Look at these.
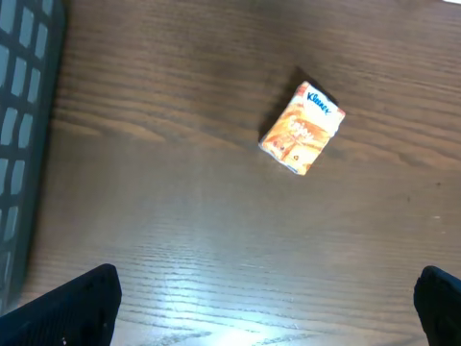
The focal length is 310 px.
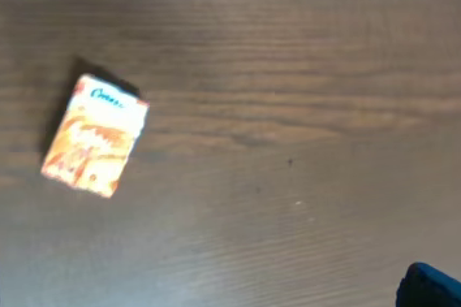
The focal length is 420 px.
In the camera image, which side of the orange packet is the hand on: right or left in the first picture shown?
left

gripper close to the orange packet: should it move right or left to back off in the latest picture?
right

